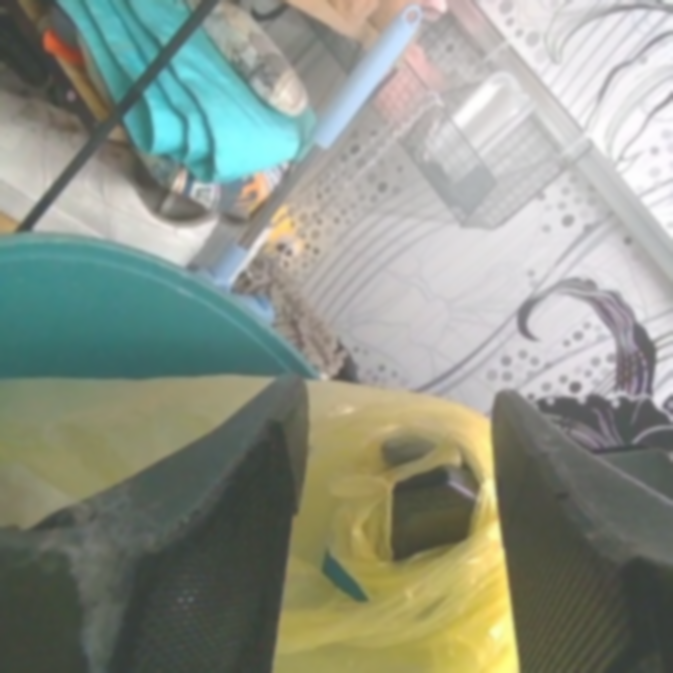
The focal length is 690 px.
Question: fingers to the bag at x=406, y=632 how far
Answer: 0.055 m

